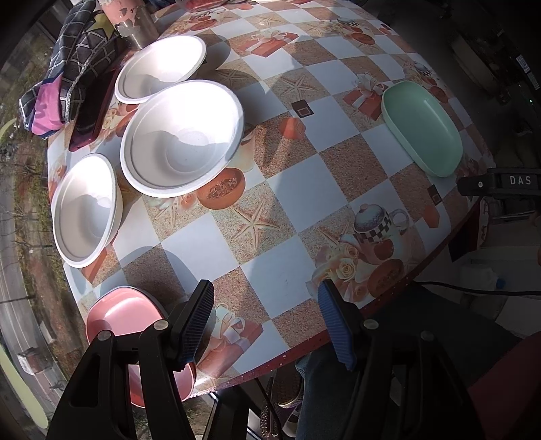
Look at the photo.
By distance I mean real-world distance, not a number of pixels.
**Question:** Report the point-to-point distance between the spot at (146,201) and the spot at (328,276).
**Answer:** about 20.9 centimetres

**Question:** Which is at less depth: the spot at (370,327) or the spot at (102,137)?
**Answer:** the spot at (370,327)

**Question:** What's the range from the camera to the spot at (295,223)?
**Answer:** about 20.2 centimetres

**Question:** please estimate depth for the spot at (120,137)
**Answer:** about 20.8 centimetres

